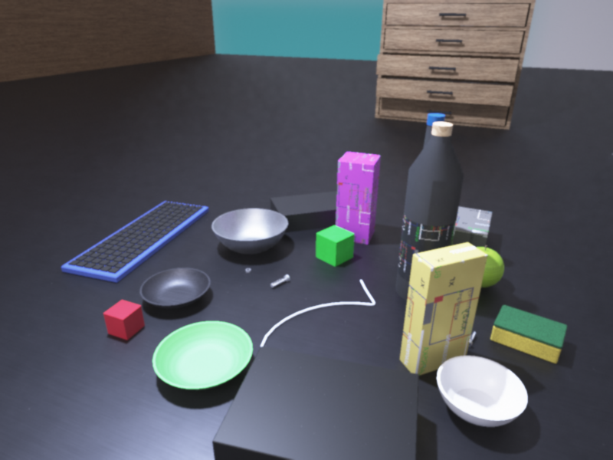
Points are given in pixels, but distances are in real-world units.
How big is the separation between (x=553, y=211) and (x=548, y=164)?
17.62 inches

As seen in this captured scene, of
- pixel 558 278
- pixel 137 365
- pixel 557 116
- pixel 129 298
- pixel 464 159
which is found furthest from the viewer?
pixel 557 116

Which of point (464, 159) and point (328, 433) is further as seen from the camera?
point (464, 159)

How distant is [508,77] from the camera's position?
1808mm

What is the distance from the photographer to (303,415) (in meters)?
0.492

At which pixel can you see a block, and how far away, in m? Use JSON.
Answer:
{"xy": [124, 320], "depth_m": 0.686}

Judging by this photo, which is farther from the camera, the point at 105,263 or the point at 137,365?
the point at 105,263

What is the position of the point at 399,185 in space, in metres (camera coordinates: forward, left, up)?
(1.342, -0.282, 0.136)

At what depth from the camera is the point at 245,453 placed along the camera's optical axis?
0.458m

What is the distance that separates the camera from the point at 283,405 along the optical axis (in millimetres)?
506

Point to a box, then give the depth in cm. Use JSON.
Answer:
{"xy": [440, 306], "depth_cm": 59.0}

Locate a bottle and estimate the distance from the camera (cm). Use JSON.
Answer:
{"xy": [430, 202], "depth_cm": 70.7}

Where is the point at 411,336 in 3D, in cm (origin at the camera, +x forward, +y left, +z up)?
(62.0, -14.8, -14.9)

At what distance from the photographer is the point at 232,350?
669 mm

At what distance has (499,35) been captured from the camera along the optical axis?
1.860 metres

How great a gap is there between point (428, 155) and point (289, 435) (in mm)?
458

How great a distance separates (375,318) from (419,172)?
25.4 cm

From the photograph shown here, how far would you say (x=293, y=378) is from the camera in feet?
1.781

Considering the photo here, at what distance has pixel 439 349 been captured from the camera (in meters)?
0.627

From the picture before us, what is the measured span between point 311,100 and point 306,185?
1465 millimetres

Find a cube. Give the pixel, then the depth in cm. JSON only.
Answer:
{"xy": [335, 245], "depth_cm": 88.8}
